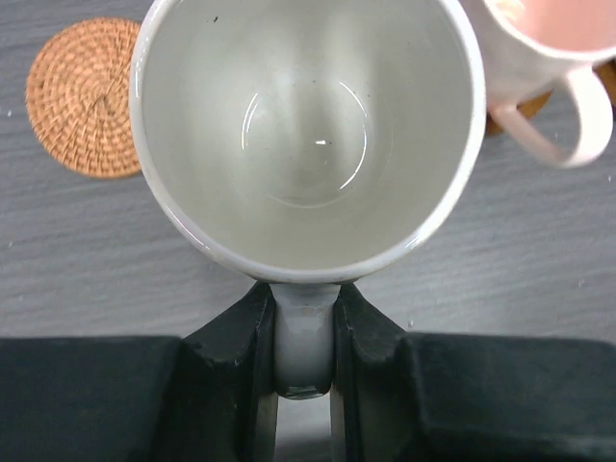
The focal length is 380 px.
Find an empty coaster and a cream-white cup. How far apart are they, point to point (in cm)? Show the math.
Empty coaster: pixel (85, 95), depth ≈ 23.1 cm
Cream-white cup: pixel (308, 136), depth ≈ 13.6 cm
Difference across the image ≈ 14.7 cm
Depth difference = 23.1 − 13.6 = 9.5 cm
Total distance = √(difference across the image² + depth difference²) = √(14.7² + 9.5²) = 17.5 cm
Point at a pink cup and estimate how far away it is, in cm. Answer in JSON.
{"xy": [549, 57], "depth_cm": 14.9}
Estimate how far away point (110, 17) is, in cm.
23.7
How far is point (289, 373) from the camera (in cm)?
10.4
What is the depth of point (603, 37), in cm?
16.8
